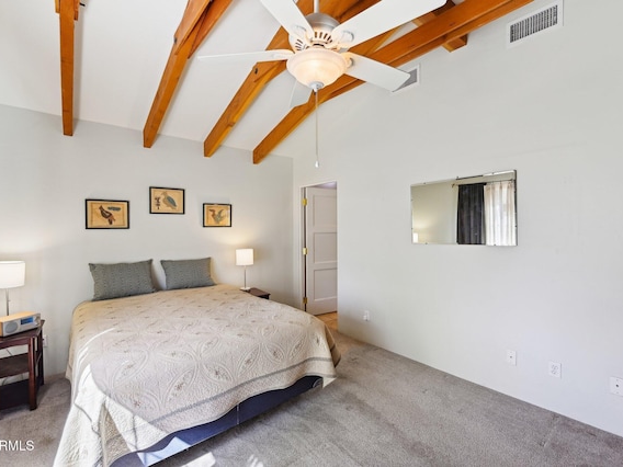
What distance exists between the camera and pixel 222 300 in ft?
10.1

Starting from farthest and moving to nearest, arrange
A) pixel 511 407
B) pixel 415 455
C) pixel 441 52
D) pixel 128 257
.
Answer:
1. pixel 128 257
2. pixel 441 52
3. pixel 511 407
4. pixel 415 455

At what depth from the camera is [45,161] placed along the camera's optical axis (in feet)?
10.2

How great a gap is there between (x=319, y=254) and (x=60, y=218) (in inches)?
133

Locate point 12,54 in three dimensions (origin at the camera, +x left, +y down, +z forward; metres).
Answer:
(2.42, -1.45, 2.48)

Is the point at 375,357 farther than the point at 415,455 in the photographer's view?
Yes

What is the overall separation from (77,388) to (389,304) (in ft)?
9.29

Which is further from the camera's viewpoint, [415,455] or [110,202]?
[110,202]

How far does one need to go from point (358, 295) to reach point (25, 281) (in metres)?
3.51

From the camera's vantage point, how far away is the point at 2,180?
288cm

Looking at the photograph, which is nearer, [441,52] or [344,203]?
[441,52]

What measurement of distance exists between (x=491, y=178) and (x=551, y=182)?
41 centimetres

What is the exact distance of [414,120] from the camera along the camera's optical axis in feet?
10.6

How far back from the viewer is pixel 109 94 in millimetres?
3063

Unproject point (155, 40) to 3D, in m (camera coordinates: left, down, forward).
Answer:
(1.30, -1.60, 2.55)

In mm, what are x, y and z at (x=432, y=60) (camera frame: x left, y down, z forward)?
(-1166, -1666, 3029)

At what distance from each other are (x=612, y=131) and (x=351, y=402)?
8.74 ft

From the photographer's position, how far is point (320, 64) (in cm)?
165

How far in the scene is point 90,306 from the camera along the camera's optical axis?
2.92 m

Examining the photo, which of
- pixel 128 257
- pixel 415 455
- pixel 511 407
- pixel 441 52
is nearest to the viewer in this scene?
pixel 415 455

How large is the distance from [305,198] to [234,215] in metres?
1.15

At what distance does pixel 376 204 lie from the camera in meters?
3.63

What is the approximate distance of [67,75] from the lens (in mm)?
2535
